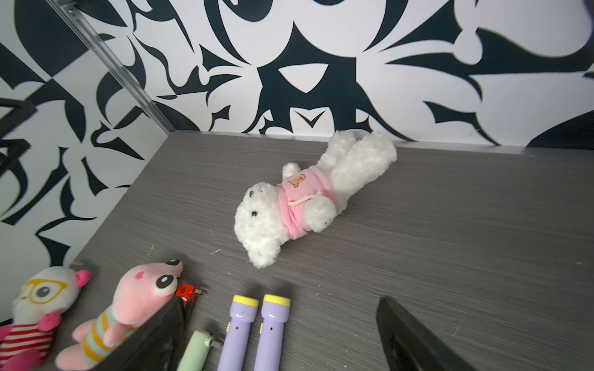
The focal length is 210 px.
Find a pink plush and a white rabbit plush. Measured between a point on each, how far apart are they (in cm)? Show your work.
Pink plush: at (147, 286), depth ≈ 37.4 cm
White rabbit plush: at (285, 210), depth ≈ 35.8 cm
Offset in the image plane ≈ 28.0 cm
Depth offset = 37.4 - 35.8 = 1.6 cm
Total distance = √(offset in the image plane² + depth offset²) = √(28.0² + 1.6²) = 28.0 cm
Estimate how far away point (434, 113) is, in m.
0.433
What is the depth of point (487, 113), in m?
0.396
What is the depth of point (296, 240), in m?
0.423
